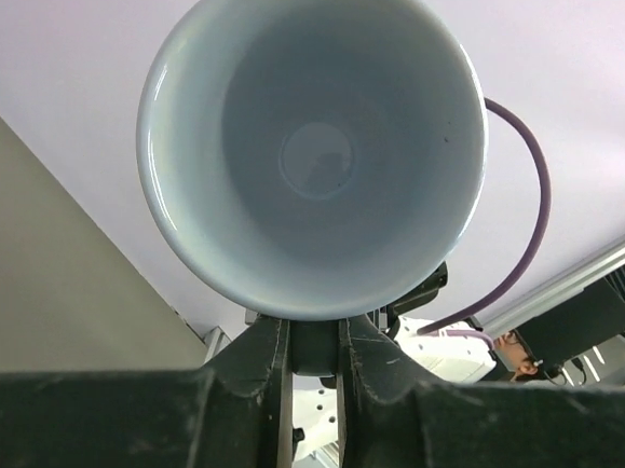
> Give me the range from the camera to the spot at pixel column 510, row 138.
A: 52.1in
B: 27.2in
C: 7.4in
D: 14.2in
B
> Is it the spot at pixel column 445, row 236 or the spot at pixel column 108, row 145 that's closer to the camera?
A: the spot at pixel column 445, row 236
B: the spot at pixel column 108, row 145
A
> I'm wondering how far the spot at pixel column 510, row 138 is from the spot at pixel column 314, row 260.
A: 44.2in
B: 74.0in
C: 26.3in
C
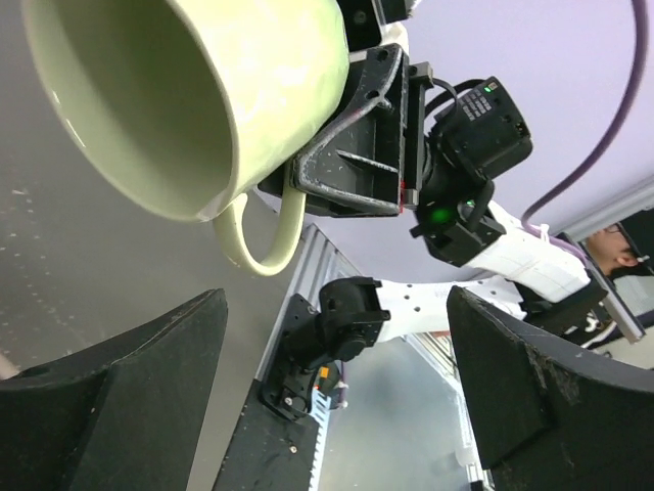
> Give me the range from the camera to the spot at pixel column 447, row 112.
A: 20.4in
B: 12.2in
B
> I'm wondering how far the spot at pixel column 447, row 112 is from the spot at pixel column 202, row 231.
A: 1.4in
B: 14.4in
C: 3.1in
D: 6.7in
B
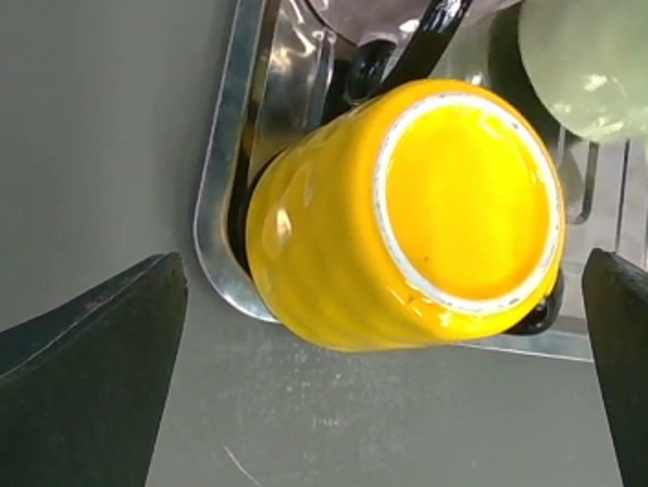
> Give me the range from the camera to the spot at pixel column 522, row 383.
A: 13.2in
B: 3.8in
C: 7.1in
A
> I'm wondering how far the spot at pixel column 243, row 217 is from the spot at pixel column 522, row 383.
A: 6.1in
B: 1.5in
C: 12.3in
D: 3.1in
A
